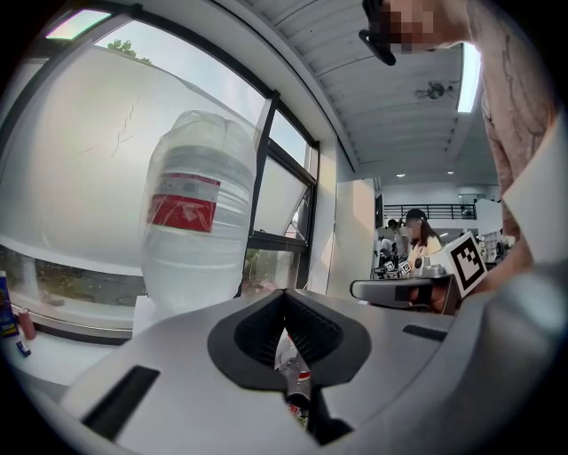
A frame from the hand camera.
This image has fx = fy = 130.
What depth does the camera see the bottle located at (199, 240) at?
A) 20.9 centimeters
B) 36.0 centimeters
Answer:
A
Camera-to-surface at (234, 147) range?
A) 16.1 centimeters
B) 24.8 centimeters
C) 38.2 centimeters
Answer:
B
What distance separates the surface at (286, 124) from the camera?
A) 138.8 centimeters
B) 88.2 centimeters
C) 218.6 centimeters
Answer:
A
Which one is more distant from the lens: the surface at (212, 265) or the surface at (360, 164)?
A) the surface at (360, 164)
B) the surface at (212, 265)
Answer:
A
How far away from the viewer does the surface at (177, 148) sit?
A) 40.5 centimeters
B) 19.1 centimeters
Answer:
B
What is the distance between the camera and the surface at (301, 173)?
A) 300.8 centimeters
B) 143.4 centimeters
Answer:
B
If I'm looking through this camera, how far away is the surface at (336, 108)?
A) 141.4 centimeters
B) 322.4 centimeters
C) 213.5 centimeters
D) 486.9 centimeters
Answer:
A
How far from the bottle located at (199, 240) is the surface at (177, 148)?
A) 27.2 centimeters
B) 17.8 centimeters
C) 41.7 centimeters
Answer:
B
